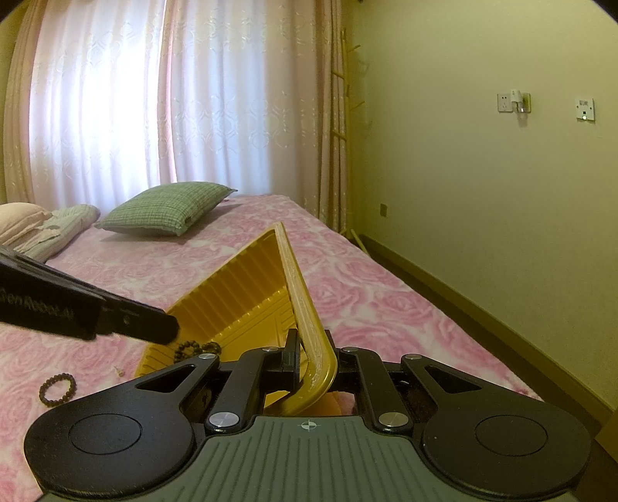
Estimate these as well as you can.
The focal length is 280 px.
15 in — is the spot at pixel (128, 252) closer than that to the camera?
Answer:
no
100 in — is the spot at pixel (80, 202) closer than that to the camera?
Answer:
yes
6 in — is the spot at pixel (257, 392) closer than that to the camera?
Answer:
yes
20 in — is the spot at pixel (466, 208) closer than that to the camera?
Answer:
no
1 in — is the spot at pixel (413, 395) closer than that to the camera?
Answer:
no
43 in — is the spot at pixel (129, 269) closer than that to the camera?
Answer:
yes
